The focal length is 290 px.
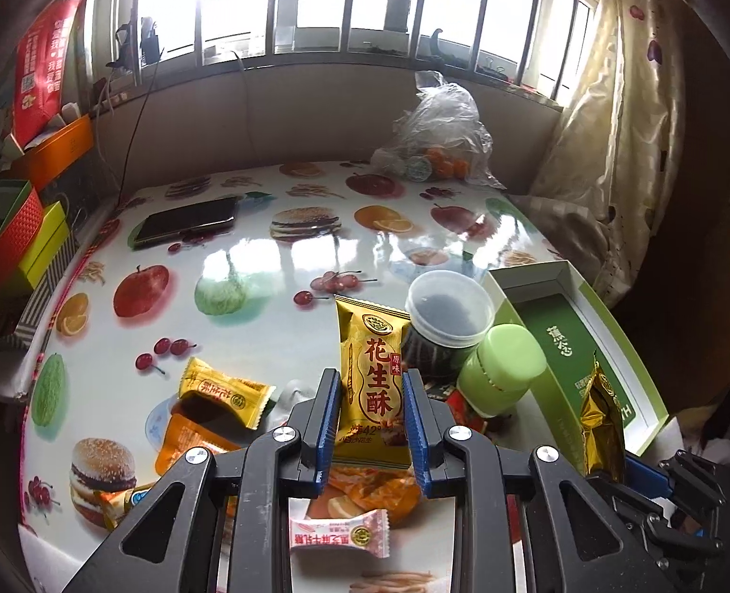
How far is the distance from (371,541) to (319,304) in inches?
8.27

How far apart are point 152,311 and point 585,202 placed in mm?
887

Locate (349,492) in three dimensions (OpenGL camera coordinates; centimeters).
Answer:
(-1.1, -13.1, -16.5)

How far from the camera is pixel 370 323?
128 millimetres

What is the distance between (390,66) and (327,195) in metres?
0.317

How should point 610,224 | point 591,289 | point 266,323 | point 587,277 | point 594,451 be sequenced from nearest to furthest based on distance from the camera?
1. point 594,451
2. point 266,323
3. point 591,289
4. point 610,224
5. point 587,277

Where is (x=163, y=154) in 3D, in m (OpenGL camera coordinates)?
(-0.399, 0.284, -0.424)

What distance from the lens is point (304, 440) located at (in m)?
0.076

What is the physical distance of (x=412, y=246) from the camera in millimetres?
354

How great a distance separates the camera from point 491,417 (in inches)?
8.06

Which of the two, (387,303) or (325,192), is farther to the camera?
(325,192)

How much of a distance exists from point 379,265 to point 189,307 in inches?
8.34

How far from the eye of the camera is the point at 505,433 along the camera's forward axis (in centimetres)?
20.1

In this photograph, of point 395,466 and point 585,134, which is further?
point 585,134

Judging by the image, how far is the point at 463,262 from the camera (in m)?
0.343

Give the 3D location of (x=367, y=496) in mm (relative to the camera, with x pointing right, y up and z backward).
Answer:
(1, -132, -161)

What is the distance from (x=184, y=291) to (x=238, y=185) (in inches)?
9.79

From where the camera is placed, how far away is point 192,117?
40.8 centimetres

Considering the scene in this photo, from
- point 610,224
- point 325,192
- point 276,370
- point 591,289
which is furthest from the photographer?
point 610,224

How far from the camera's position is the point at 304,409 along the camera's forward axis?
0.302ft

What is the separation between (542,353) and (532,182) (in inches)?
27.56

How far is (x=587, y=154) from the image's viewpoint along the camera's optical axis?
52.9 centimetres

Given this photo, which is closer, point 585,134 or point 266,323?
point 266,323
